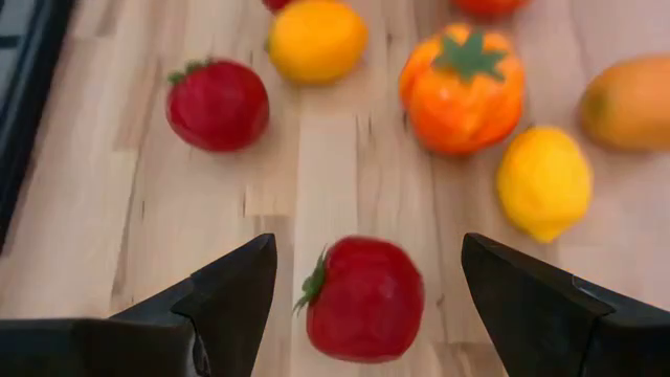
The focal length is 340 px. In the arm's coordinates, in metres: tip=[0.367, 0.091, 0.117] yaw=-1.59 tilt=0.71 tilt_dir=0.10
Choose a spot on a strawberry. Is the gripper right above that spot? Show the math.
Strawberry: at (360, 298)
Spot straight below the gripper: (372, 274)
Offset right in the image ≈ -0.007 m
Offset up in the image ≈ -0.011 m
Image right, in the arm's axes = (cos(yaw), sin(yaw)) = (cos(-1.59), sin(-1.59)) = (-0.019, -1.000)
Image up, in the arm's axes = (-sin(yaw), cos(yaw)) = (1.000, -0.019)
Move = offset right × image right + offset up × image up = -0.007 × (-0.019, -1.000) + (-0.011) × (1.000, -0.019) = (-0.011, 0.007) m
New position = tip + move = (0.367, 0.091) + (-0.011, 0.007) = (0.356, 0.098) m
Distance to move = √((-0.011)² + 0.007²) = 0.013 m
Lined up (within 0.02 m)? 0.013 < 0.02, so yes
